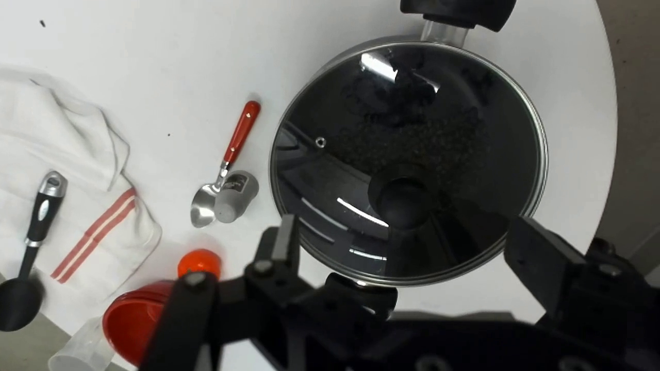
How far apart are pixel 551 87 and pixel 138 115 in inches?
18.84

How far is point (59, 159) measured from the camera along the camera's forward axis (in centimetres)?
49.4

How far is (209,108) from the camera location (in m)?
0.46

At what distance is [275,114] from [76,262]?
42.1 cm

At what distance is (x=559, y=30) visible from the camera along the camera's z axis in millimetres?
375

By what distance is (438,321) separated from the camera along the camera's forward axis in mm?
97

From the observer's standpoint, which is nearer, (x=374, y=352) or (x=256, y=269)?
(x=374, y=352)

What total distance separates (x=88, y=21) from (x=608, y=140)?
0.59 metres

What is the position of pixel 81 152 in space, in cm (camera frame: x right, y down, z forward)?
(-31.8, -4.4, 48.6)

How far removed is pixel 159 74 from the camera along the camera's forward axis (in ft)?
1.46

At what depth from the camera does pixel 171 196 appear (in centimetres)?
52.5

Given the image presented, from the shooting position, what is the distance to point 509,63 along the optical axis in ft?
1.30

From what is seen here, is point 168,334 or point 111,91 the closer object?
point 168,334

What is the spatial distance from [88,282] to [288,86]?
0.48 meters

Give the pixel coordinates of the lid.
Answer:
(433, 149)

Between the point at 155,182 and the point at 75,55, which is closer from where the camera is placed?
the point at 75,55

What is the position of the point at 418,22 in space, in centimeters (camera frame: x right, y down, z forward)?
(9.0, -16.7, 38.6)

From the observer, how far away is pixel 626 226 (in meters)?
1.32
